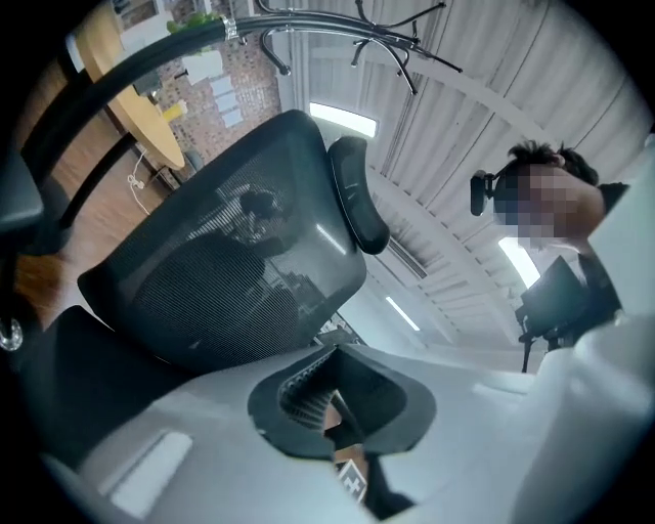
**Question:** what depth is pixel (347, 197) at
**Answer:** 363 mm.

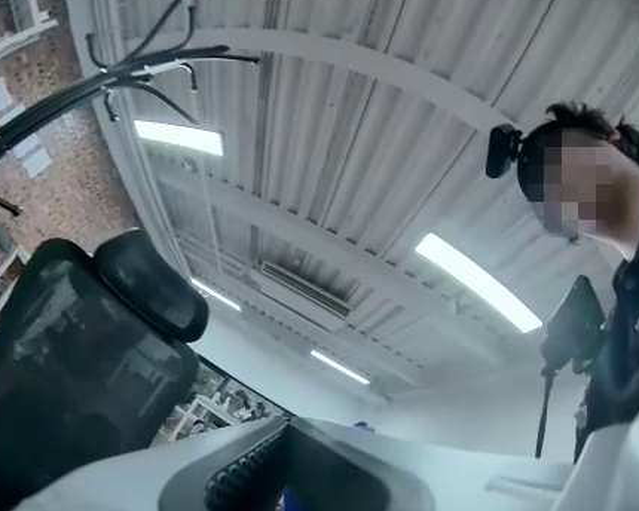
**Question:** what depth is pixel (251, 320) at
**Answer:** 4163 mm.

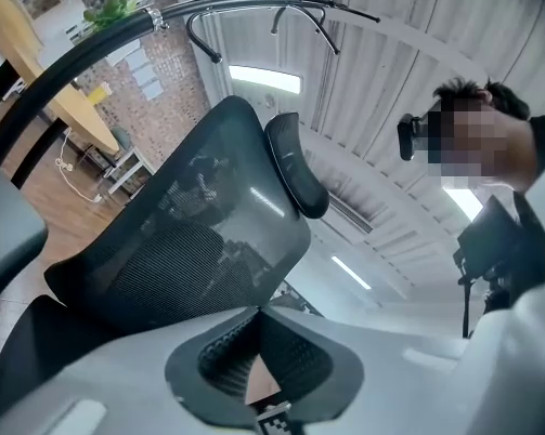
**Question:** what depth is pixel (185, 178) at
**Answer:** 232 mm.

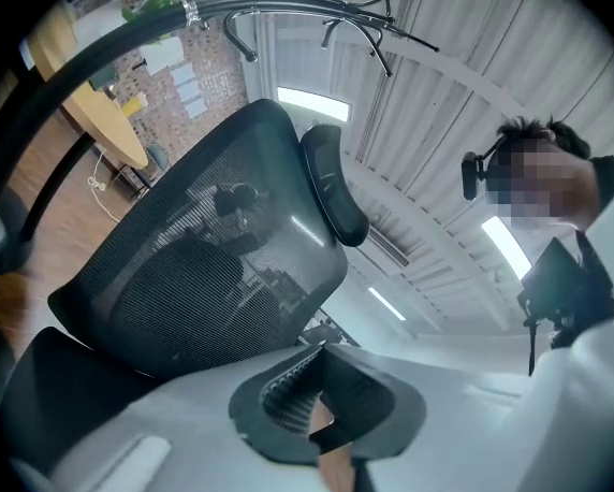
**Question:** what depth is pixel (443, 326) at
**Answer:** 2573 mm.

